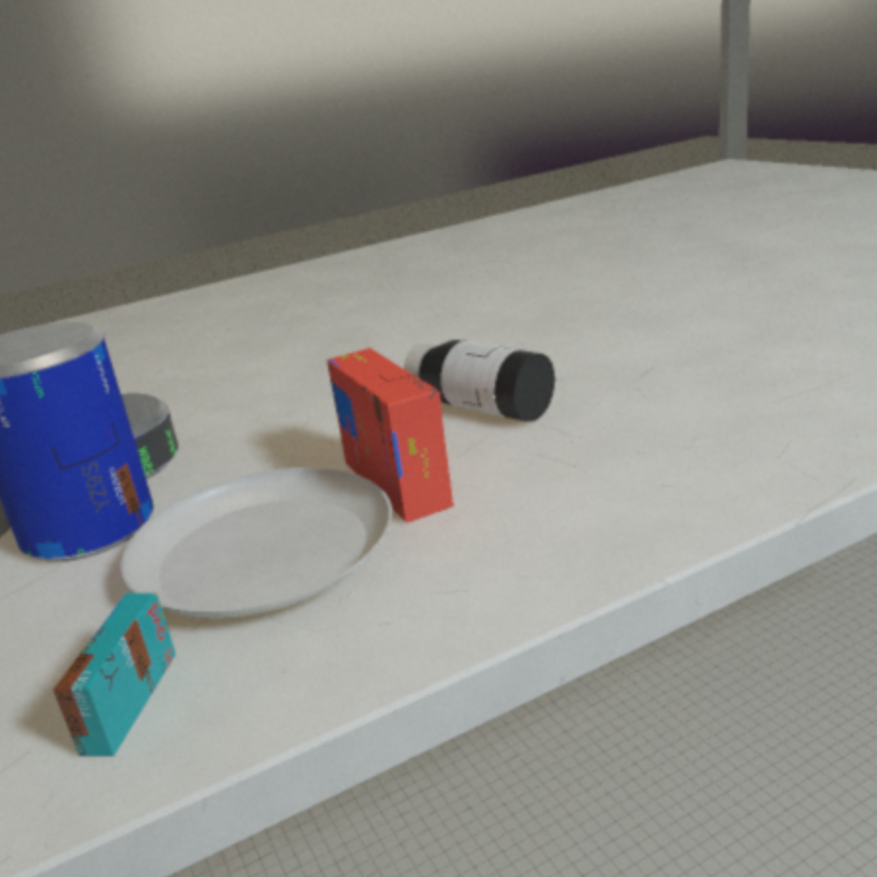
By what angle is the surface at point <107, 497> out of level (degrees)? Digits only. 90
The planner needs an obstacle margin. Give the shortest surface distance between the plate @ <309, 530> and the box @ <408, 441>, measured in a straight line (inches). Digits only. 0.2
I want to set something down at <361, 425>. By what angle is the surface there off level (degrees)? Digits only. 90
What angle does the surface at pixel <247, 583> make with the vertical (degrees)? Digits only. 90
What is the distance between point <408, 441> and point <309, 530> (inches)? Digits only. 2.8
